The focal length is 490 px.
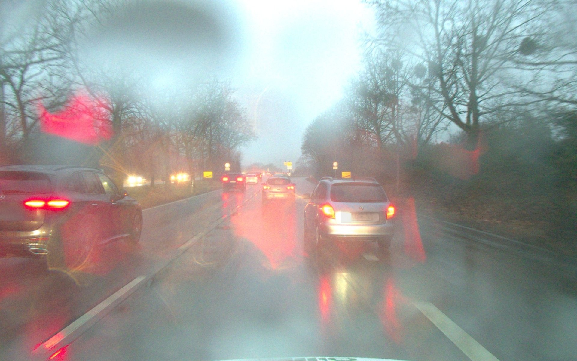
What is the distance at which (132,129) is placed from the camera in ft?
99.4

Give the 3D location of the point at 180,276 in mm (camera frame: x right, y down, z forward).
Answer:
(-1667, 1402, 7186)

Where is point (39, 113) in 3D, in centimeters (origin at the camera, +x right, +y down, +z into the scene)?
(-1248, -299, 2384)

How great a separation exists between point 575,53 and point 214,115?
37072mm

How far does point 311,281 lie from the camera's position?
365 inches

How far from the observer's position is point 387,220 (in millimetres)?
9473

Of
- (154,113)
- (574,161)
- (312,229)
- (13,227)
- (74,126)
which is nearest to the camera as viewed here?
(13,227)

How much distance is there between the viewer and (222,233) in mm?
50335

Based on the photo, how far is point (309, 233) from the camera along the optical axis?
30.6 feet

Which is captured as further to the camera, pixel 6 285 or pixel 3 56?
pixel 3 56

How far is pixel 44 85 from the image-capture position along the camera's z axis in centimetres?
2122

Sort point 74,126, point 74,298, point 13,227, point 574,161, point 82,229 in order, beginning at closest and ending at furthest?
point 74,298 → point 13,227 → point 82,229 → point 574,161 → point 74,126

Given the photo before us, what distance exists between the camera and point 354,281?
30.2 ft

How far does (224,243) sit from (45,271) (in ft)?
145

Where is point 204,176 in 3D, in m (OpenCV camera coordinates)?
(-9.14, -0.11, 50.12)

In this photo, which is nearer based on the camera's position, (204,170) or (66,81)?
(66,81)

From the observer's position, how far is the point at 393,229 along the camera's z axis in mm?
9421

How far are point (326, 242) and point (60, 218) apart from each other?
4.66 meters

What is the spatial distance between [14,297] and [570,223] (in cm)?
1030

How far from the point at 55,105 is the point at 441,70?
1902cm

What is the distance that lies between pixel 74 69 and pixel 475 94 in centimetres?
1992

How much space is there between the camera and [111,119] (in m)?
29.1

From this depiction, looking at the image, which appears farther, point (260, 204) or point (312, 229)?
point (260, 204)
